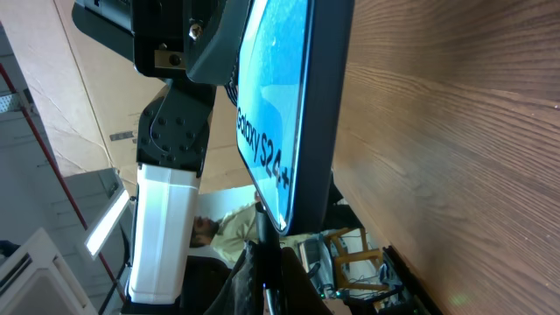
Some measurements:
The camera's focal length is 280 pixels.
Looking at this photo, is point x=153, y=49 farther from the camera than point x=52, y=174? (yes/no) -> No.
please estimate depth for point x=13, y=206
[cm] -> 350.8 centimeters.
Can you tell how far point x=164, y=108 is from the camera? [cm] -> 22.8 centimeters.
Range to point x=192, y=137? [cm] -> 24.3 centimeters.
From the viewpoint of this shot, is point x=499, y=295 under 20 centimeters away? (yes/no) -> No.
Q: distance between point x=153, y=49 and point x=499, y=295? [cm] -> 42.2 centimeters.
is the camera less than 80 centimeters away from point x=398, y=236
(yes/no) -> Yes.
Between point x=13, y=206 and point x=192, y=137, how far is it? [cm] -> 462.7 centimeters.
